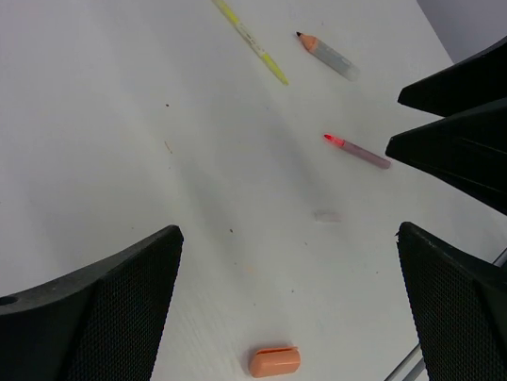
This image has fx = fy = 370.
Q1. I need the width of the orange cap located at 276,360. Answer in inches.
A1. 0.8 in.

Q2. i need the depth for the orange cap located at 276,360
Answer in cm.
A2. 30.8 cm.

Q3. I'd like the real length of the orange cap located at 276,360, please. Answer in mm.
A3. 43 mm.

